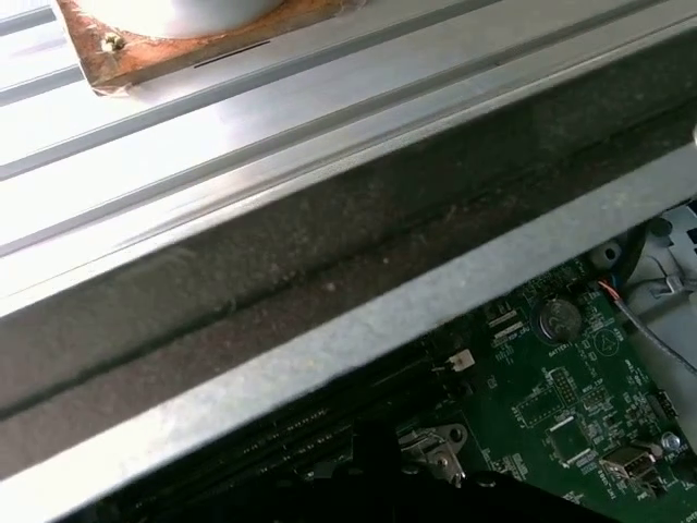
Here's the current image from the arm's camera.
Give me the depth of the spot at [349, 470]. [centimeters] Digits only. 10.7
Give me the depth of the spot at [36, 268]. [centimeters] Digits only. 20.5
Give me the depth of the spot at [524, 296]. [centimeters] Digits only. 20.2
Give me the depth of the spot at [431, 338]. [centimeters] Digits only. 19.0
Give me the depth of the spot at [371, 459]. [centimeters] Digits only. 11.4
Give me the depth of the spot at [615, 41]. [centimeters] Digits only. 26.4
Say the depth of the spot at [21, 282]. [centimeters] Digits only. 20.3
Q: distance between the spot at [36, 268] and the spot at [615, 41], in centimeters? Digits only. 35.1
